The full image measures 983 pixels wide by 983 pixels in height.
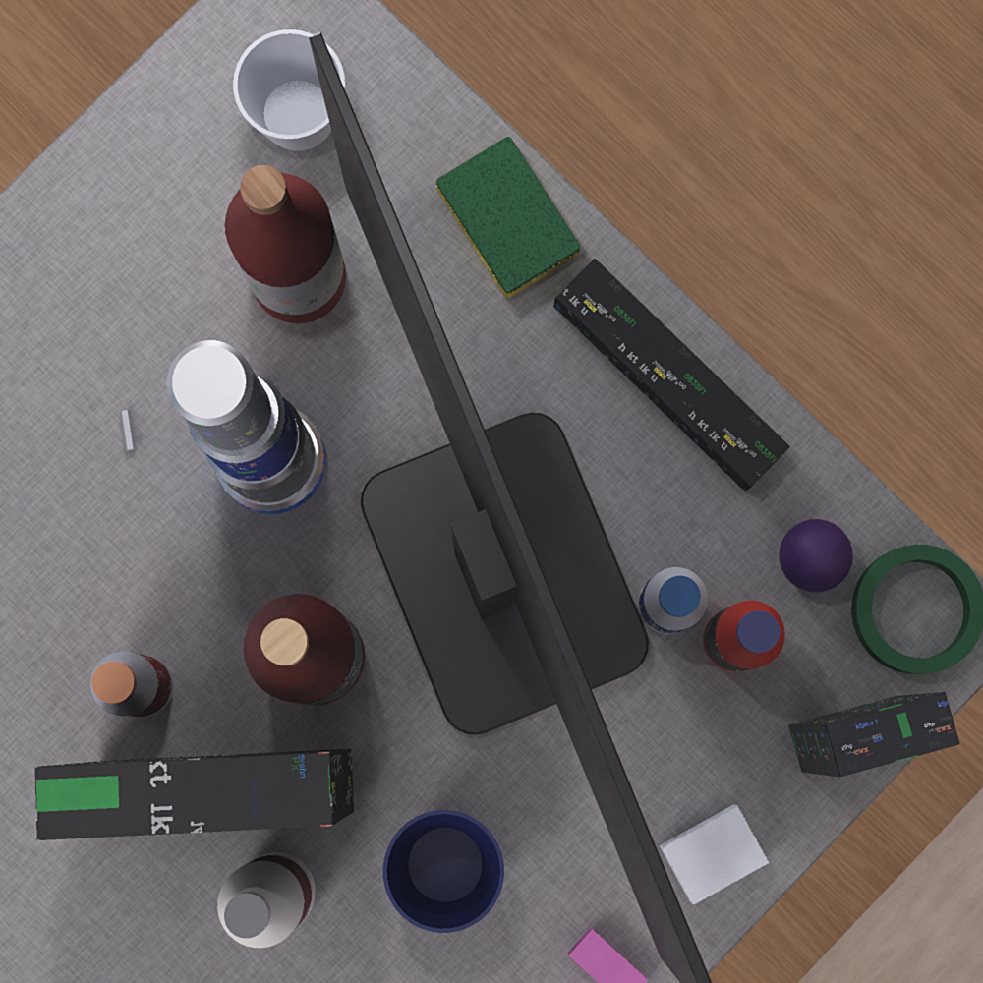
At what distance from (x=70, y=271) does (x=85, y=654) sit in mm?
303

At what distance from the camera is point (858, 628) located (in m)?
1.768

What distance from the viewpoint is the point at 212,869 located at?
5.787ft

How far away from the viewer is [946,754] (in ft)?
8.845

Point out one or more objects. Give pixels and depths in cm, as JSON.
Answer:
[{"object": "monitor", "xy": [500, 557], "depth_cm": 151.0}, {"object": "block", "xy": [604, 960], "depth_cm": 173.7}]

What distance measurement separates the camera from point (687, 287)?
9.029ft

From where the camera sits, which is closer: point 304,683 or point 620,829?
point 620,829

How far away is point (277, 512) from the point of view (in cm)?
177.9

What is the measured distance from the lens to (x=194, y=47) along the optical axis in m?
1.831

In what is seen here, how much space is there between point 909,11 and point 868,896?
107.0cm

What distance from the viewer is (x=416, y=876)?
176.0cm

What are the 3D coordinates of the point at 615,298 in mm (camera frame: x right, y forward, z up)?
(97, 1773, 150)

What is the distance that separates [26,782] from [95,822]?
278mm

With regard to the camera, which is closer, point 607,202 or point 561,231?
point 561,231

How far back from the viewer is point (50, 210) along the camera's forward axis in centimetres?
181.7

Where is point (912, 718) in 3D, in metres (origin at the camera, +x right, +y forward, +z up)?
(0.294, 1.591, -0.158)

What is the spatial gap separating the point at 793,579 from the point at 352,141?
585mm

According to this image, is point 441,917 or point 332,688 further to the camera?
point 441,917
